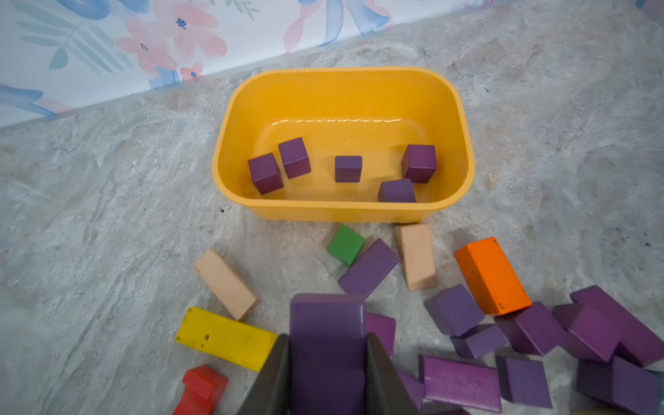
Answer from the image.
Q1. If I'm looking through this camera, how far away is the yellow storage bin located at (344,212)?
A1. About 218 mm.

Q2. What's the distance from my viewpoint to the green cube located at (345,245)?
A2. About 236 mm.

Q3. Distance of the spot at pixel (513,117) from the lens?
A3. About 303 mm.

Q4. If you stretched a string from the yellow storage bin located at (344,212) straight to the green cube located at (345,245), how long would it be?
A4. About 36 mm.

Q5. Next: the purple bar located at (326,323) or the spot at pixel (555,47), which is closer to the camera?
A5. The purple bar located at (326,323).

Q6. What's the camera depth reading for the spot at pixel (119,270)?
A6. About 256 mm.

